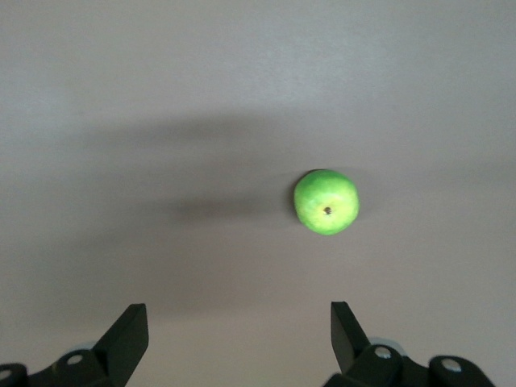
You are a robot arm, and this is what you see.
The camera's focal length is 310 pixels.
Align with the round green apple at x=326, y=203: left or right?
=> right
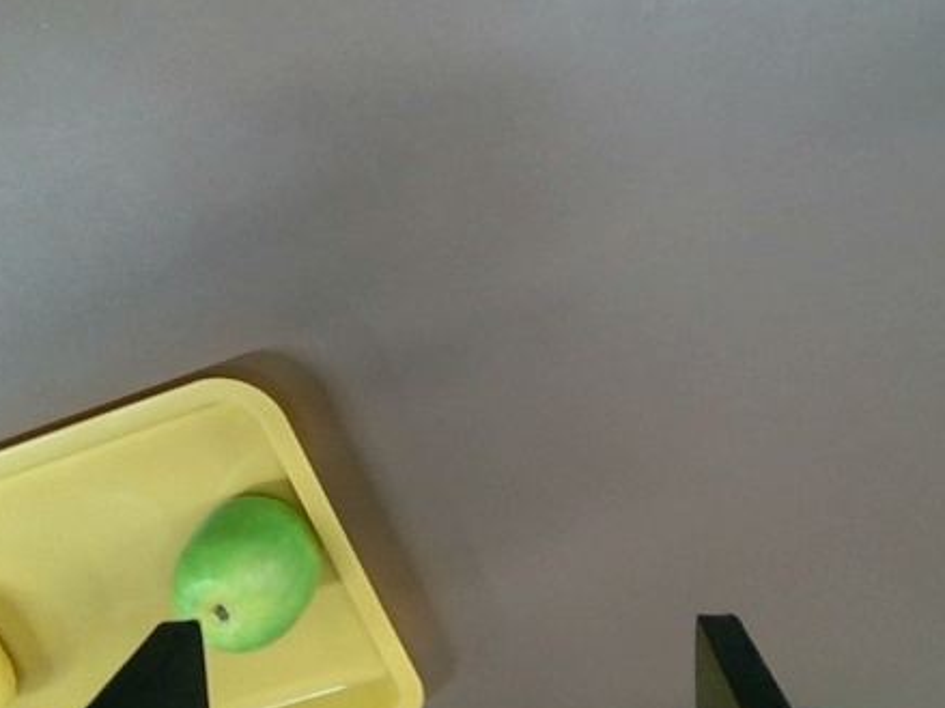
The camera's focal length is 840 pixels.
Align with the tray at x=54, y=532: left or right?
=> left
